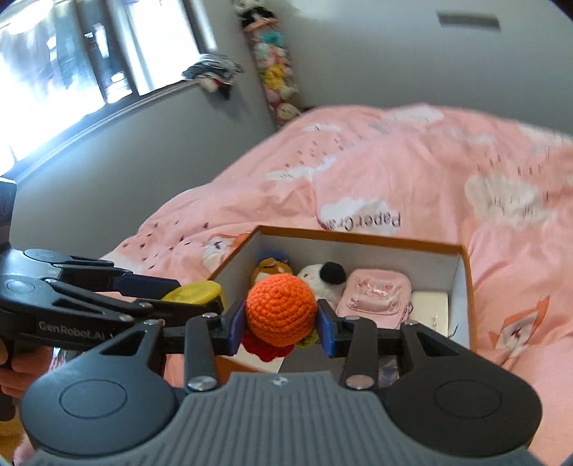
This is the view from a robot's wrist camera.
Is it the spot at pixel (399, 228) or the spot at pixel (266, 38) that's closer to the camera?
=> The spot at pixel (399, 228).
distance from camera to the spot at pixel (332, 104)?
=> 1.85 m.
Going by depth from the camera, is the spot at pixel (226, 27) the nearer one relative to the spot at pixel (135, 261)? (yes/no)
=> No.
